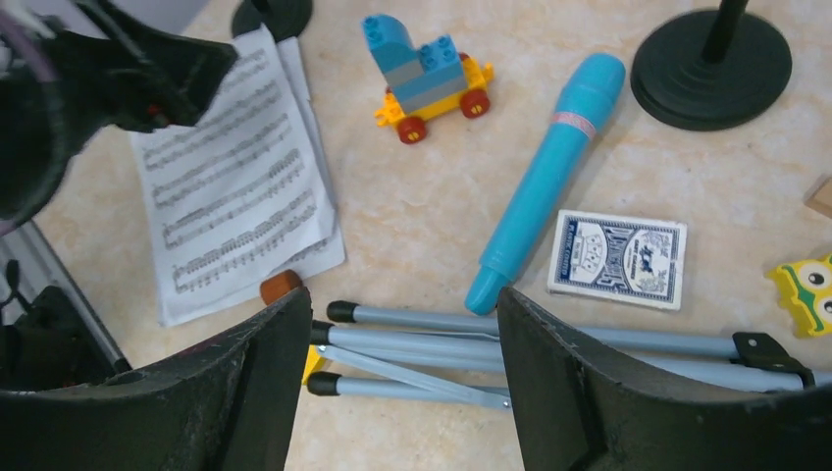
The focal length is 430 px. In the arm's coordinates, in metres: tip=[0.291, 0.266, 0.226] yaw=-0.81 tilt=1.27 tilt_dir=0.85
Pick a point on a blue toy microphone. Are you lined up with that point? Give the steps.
Blue toy microphone: pixel (591, 92)
Where the gripper would land if lowered vertically: (473, 352)
Offset right in the picture ≈ 0.105 m
Offset up in the picture ≈ 0.196 m
Picture right, in the arm's axes = (cos(yaw), sin(yaw)) = (cos(-0.81), sin(-0.81)) = (0.689, -0.724)
Picture up, in the arm's axes = (-sin(yaw), cos(yaw)) = (0.724, 0.689)
Move = offset right * picture right + offset up * picture up = 0.105 * (0.689, -0.724) + 0.196 * (0.724, 0.689) = (0.214, 0.059) m
Goal = tip + move = (0.291, 0.266) + (0.214, 0.059) = (0.505, 0.325) m
Distance to move = sqrt(0.214^2 + 0.059^2) = 0.222 m
Lined up (within 0.02 m)? 0.222 >= 0.02, so no
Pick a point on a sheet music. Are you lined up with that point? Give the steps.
Sheet music: pixel (237, 200)
Where the gripper would land if lowered vertically: (473, 352)
Offset right in the picture ≈ -0.250 m
Offset up in the picture ≈ 0.171 m
Picture right, in the arm's axes = (cos(yaw), sin(yaw)) = (cos(-0.81), sin(-0.81)) = (0.689, -0.724)
Picture up, in the arm's axes = (-sin(yaw), cos(yaw)) = (0.724, 0.689)
Move = offset right * picture right + offset up * picture up = -0.250 * (0.689, -0.724) + 0.171 * (0.724, 0.689) = (-0.048, 0.299) m
Goal = tip + move = (0.291, 0.266) + (-0.048, 0.299) = (0.243, 0.565) m
Distance to move = sqrt((-0.048)^2 + 0.299^2) = 0.303 m
Lined up (within 0.02 m)? 0.303 >= 0.02, so no
